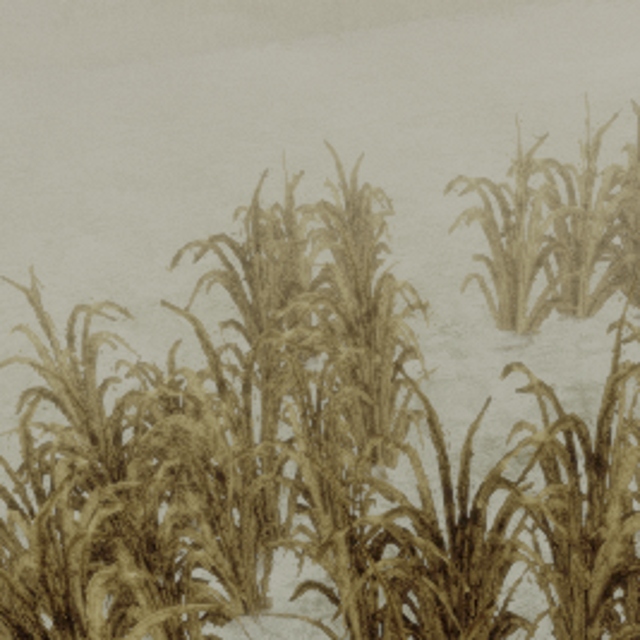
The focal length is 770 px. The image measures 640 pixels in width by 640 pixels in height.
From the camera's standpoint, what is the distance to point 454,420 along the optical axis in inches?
235

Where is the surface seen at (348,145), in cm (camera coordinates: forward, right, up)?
(1345, 44, 294)

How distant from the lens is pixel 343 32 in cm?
2412

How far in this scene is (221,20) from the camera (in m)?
27.5

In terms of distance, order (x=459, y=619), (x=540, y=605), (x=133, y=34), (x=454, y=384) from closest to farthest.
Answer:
1. (x=459, y=619)
2. (x=540, y=605)
3. (x=454, y=384)
4. (x=133, y=34)

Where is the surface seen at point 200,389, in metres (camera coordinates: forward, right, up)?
(3.90, -0.63, -0.37)

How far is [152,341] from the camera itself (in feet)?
25.6

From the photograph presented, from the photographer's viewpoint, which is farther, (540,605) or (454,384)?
(454,384)

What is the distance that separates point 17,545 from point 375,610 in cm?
172

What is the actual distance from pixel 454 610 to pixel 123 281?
703 cm

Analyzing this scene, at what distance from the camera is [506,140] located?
1256 centimetres

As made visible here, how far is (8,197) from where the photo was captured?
13130 mm

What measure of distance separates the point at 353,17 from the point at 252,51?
3.48m

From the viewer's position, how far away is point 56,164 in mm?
14695

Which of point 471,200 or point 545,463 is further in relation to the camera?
point 471,200

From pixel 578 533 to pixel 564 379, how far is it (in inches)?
131

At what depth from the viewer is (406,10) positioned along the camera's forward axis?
24757 mm

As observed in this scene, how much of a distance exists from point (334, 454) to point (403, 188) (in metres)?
7.39

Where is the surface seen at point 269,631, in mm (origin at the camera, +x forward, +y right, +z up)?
(4301, -300, -1812)

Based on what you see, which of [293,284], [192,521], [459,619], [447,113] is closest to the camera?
[459,619]

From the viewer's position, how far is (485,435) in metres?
5.76

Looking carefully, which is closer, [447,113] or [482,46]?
[447,113]

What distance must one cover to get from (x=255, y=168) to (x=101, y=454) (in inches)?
383
